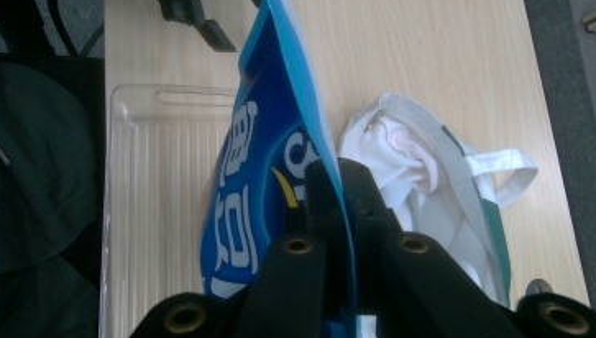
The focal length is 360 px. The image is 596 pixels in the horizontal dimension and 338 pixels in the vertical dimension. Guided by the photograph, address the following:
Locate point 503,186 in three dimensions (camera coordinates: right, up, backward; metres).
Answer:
(0.263, -0.022, -0.454)

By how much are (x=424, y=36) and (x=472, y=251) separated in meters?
0.290

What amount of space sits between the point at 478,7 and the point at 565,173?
92.8 cm

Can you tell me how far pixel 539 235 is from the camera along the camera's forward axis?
1.573ft

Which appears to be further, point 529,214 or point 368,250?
point 529,214

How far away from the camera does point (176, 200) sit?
375 millimetres

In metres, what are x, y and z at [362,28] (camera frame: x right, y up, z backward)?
(0.084, 0.184, -0.462)

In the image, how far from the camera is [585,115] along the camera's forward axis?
1211mm

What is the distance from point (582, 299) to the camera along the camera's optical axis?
1.581 feet

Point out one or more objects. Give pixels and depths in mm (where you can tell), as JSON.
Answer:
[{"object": "tray", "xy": [156, 187], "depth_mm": 372}, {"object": "bag", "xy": [260, 145]}]

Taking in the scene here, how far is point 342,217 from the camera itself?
0.081 meters

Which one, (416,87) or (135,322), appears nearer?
(135,322)

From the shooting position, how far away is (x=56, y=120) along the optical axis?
16.01 inches

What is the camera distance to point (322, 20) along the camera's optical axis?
1.471 ft

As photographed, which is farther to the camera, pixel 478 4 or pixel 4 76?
pixel 478 4

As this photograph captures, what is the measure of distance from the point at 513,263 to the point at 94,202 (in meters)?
0.529

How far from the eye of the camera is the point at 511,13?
524mm

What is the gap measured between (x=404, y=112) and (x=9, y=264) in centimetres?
43.5
